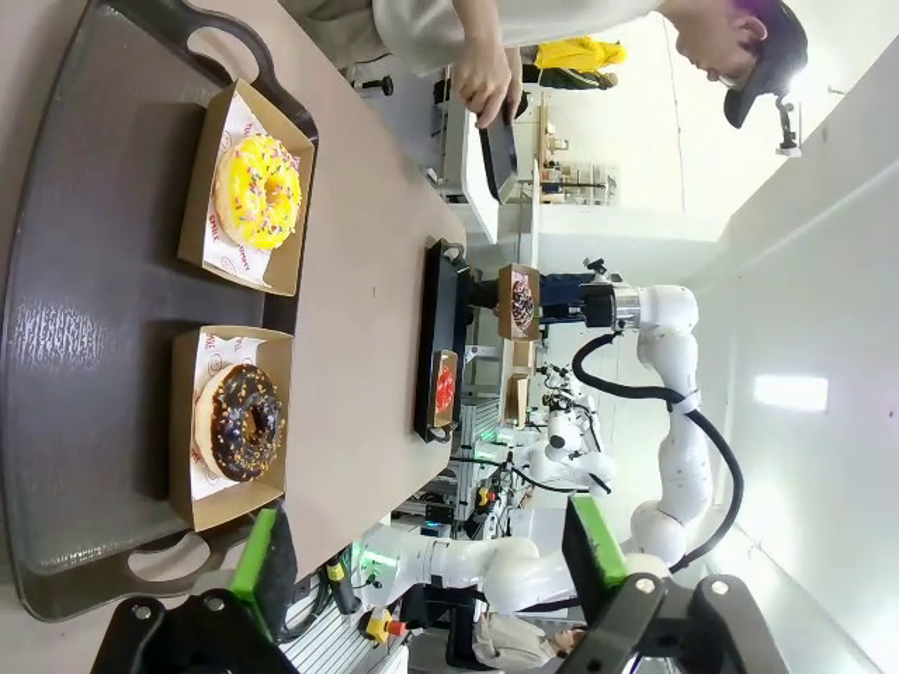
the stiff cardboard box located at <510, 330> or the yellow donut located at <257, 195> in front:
the yellow donut
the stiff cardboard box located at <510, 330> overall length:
147 millimetres
